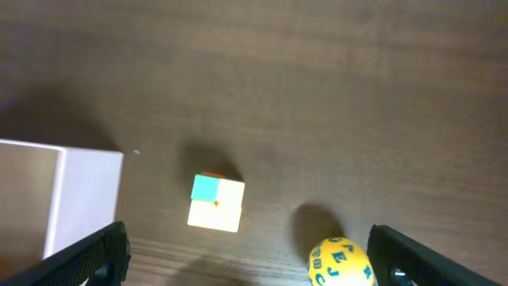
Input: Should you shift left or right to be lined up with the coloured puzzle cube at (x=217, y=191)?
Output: The answer is left.
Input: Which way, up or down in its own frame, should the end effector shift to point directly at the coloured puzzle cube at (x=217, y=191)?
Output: It's down.
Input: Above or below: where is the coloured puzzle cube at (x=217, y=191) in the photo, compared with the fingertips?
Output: The coloured puzzle cube at (x=217, y=191) appears above the fingertips in the photo.
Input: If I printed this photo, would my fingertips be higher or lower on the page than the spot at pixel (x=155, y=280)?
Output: In the photo, the fingertips appear higher than the spot at pixel (x=155, y=280).
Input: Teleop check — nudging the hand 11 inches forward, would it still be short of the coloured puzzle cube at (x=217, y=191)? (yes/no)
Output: no
